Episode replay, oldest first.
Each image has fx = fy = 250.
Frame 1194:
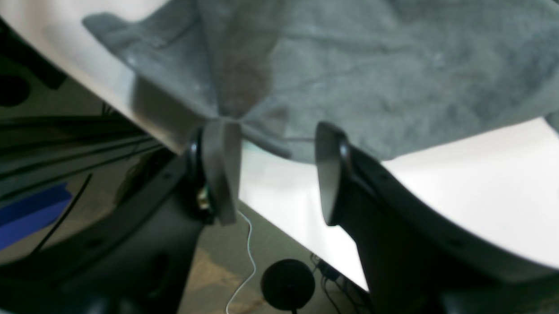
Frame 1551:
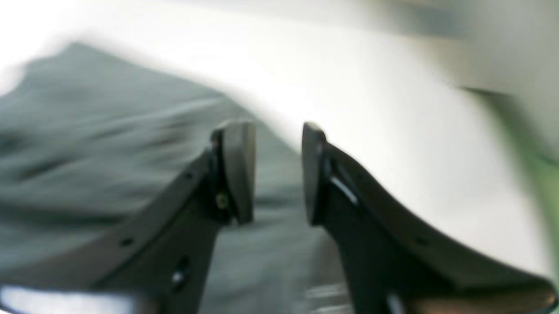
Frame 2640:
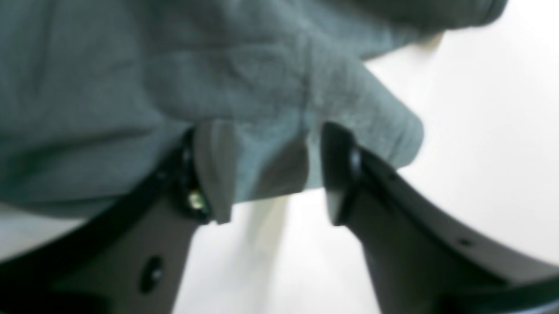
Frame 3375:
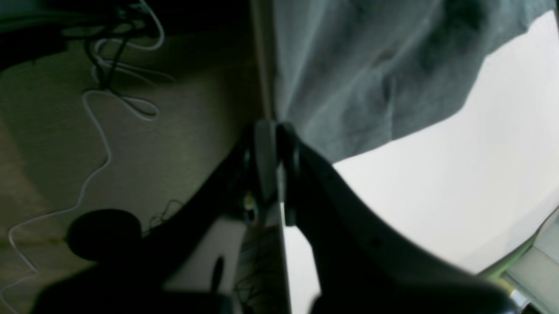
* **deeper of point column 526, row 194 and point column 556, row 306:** Point column 556, row 306.
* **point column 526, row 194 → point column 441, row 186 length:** 226 millimeters.
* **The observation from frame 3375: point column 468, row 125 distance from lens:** 207 millimeters.
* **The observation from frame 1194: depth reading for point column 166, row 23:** 146 millimeters.
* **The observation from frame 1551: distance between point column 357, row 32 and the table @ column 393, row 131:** 198 millimeters.
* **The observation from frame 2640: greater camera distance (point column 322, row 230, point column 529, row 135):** Point column 529, row 135.
